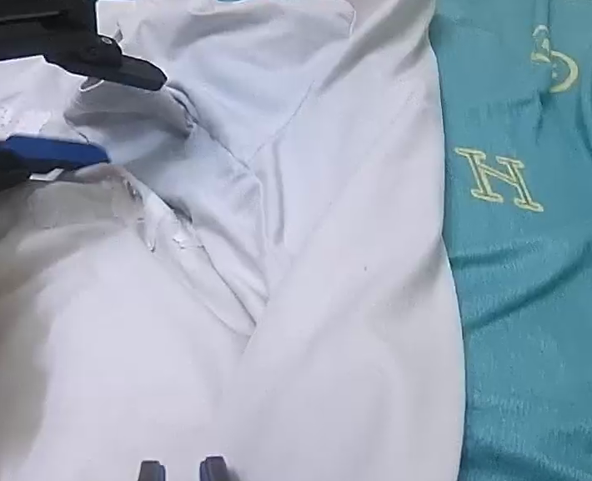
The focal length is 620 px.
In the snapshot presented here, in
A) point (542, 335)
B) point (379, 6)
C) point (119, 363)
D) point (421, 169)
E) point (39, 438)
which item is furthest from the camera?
point (379, 6)

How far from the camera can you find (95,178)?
28.9 cm

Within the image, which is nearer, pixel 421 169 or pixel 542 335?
pixel 542 335

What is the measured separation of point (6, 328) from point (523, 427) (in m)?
0.193

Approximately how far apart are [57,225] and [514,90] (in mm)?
316

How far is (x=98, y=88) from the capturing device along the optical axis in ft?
1.030

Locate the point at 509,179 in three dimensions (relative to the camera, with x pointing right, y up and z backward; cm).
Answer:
(11.7, 3.5, -32.7)

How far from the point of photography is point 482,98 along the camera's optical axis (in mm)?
394

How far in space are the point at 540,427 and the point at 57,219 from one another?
0.714 ft

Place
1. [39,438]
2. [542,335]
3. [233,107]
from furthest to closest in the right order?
[233,107]
[542,335]
[39,438]

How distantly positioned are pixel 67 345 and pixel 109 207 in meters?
0.082

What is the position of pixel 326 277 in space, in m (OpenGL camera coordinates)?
(0.010, -0.012, -0.212)

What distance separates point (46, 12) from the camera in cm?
22.1

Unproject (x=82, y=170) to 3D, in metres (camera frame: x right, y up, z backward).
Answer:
(-0.103, 0.036, -0.291)

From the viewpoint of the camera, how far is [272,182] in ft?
0.917

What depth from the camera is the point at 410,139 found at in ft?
0.998

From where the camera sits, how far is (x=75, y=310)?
22.7 cm

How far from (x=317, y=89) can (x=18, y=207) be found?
0.555 ft

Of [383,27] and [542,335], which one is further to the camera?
[383,27]

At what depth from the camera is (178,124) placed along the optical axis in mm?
315

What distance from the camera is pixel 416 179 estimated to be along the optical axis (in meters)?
0.279

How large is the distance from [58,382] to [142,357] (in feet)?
0.103

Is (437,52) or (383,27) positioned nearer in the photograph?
(383,27)
